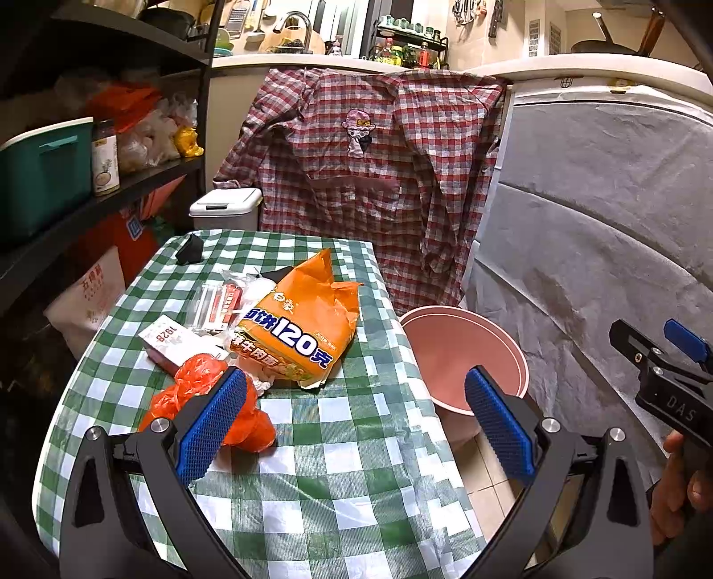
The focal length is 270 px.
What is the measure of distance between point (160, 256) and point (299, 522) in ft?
1.735

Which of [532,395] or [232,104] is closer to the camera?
[532,395]

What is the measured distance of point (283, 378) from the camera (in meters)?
0.281

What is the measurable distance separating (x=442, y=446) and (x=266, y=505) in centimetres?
17.9

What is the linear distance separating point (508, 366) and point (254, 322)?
0.437 m

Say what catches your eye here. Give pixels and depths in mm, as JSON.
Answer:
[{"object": "black scrap", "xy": [190, 252], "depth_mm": 451}, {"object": "white lidded bin", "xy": [225, 207], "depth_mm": 677}, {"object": "orange snack bag", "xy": [303, 330], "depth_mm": 279}, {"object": "pink bin", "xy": [464, 361], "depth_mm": 534}, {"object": "plaid shirt", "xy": [370, 178], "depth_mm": 763}, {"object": "small white box", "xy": [178, 345], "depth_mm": 251}]

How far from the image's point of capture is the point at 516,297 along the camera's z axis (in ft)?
1.570

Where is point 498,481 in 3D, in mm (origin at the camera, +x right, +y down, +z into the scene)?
(323, 435, 448)

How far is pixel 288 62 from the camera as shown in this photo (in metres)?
0.645

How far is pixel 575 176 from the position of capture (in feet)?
1.038

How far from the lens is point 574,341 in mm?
328

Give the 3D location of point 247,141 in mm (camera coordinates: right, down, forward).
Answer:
(-348, -473, 729)

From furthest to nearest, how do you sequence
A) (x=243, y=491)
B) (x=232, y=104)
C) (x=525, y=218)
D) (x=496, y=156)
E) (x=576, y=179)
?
(x=232, y=104)
(x=496, y=156)
(x=525, y=218)
(x=576, y=179)
(x=243, y=491)

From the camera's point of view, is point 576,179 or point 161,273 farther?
point 161,273

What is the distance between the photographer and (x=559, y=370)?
351 millimetres

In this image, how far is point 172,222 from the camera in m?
0.812

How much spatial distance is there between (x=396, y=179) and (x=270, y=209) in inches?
17.15

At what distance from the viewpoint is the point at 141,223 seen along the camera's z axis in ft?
1.789
